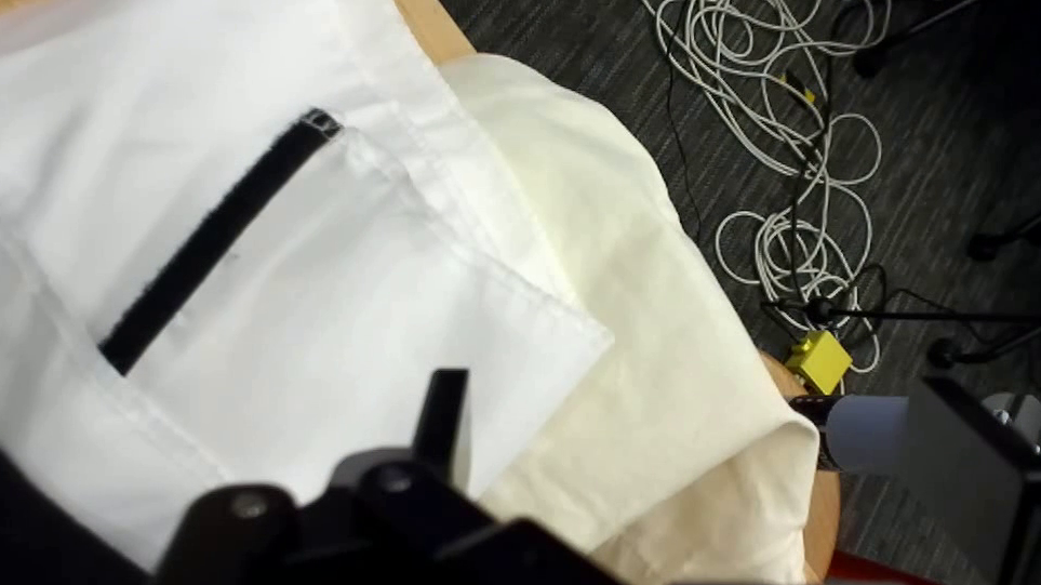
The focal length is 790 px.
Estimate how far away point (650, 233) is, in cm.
33.5
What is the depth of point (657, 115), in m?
1.51
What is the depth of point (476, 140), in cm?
34.3
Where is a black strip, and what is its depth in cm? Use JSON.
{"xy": [312, 130], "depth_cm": 23.4}
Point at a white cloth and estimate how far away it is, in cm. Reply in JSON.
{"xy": [63, 124], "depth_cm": 25.6}
